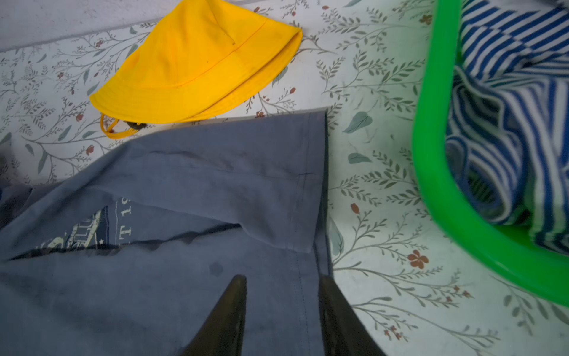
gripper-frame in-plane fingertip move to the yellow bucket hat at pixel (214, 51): 3.7 inches to the left and 4.2 inches up
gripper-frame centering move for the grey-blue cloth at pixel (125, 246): 7.3 inches to the left and 3.4 inches down
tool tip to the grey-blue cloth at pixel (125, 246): 9.2 inches
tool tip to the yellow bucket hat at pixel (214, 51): 11.1 inches
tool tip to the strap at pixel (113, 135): 13.6 inches
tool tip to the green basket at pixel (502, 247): 3.8 inches
